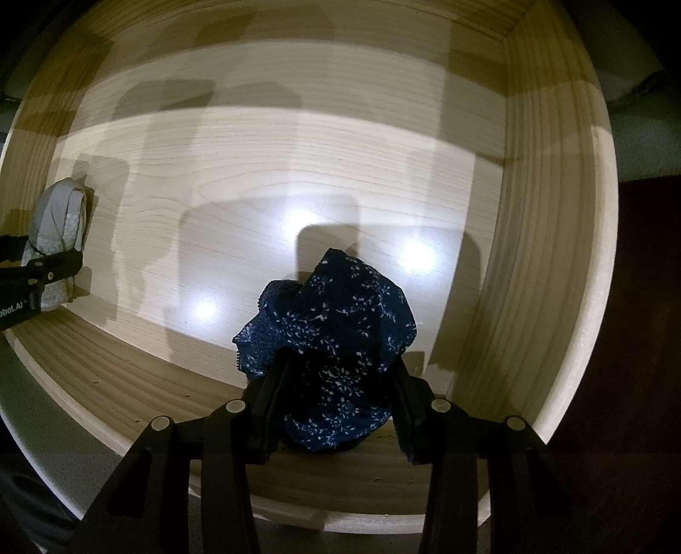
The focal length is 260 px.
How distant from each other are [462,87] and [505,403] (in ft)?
0.533

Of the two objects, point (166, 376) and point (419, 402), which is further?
point (166, 376)

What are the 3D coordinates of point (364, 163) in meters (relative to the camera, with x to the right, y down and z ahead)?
(0.011, -0.057, 0.110)

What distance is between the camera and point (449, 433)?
6.3 cm

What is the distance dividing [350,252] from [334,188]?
30mm

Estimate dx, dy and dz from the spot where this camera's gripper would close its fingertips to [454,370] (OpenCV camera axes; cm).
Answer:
(6.2, 0.9, 0.0)

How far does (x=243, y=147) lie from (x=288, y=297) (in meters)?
0.078

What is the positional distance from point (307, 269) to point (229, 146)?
7.5cm

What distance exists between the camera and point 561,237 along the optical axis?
78 mm

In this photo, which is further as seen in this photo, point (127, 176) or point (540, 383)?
point (127, 176)

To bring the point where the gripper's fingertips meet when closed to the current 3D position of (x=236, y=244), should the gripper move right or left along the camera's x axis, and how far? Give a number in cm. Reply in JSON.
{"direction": "left", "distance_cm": 5.0}

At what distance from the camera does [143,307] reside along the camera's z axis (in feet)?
0.405

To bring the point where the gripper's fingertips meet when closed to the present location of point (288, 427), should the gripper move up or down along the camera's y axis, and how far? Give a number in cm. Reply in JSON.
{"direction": "down", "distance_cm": 2.3}

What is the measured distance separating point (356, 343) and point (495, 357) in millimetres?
72

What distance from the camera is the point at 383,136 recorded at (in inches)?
4.24

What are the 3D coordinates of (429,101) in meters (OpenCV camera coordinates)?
(0.046, -0.095, 0.103)

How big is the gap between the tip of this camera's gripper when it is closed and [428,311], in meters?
0.049

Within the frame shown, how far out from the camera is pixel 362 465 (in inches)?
4.07

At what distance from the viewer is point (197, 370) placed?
13.0 cm

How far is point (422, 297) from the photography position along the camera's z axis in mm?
119

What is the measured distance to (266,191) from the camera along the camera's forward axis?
4.44 inches

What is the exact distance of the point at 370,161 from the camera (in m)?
0.110

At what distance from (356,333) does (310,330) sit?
17mm

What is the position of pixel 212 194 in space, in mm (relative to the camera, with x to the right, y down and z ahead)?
(-63, -46, 113)

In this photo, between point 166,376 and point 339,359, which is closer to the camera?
point 339,359
